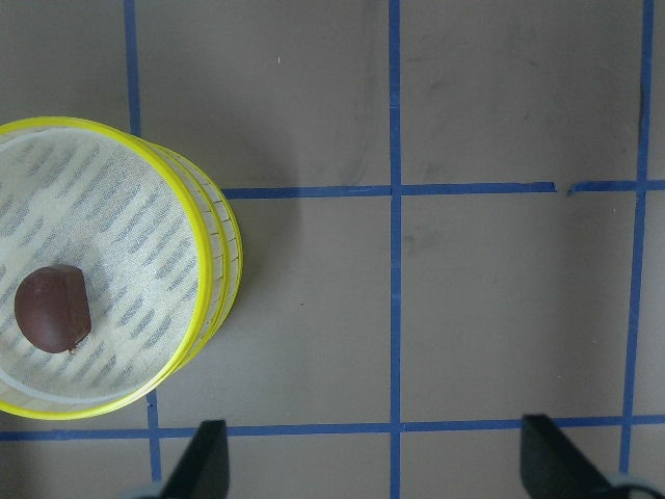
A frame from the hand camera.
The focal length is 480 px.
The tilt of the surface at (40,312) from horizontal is 4 degrees.
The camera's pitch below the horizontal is 83 degrees.
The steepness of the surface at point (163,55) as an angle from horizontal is 0 degrees.
